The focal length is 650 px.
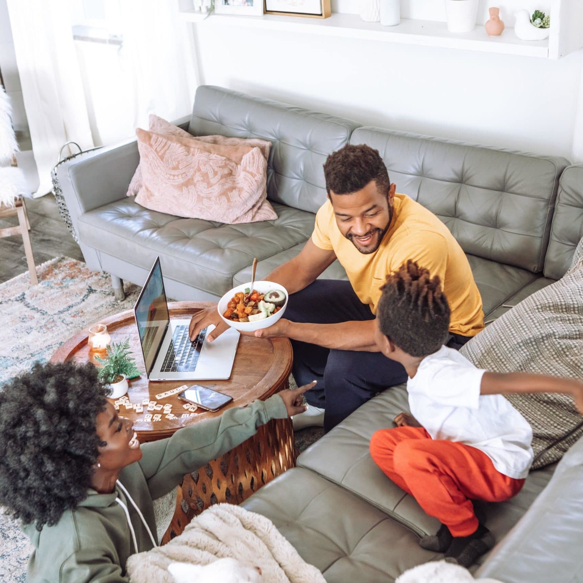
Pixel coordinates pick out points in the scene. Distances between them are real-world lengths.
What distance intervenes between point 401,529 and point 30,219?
140 inches

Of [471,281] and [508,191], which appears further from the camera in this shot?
[508,191]

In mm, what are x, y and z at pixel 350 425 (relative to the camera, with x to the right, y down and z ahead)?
(172, 388, 1882)

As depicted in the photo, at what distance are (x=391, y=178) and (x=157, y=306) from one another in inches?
48.1

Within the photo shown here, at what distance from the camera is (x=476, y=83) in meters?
2.84

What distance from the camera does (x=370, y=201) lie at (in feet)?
6.17

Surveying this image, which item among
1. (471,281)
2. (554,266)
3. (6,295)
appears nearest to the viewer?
(471,281)

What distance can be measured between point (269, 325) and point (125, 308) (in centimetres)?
145

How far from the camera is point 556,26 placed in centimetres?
224

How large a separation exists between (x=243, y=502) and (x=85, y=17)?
12.8ft

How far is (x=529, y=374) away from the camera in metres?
1.38

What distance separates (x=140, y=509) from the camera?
63.4 inches

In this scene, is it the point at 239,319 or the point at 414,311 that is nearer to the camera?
the point at 414,311

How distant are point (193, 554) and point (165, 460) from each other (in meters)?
0.36

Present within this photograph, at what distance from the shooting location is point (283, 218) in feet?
10.2

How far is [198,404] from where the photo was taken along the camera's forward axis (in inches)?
73.6

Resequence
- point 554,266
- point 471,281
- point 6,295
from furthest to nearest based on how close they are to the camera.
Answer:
point 6,295 > point 554,266 > point 471,281

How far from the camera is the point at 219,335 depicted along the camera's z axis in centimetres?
217

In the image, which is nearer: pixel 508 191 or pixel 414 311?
pixel 414 311

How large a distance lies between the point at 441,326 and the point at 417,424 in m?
0.42

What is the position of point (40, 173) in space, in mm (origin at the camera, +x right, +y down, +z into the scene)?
(-1800, -849, 4656)

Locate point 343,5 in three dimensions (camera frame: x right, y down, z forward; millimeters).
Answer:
(251, -1372, 3111)

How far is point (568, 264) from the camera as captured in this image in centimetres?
236
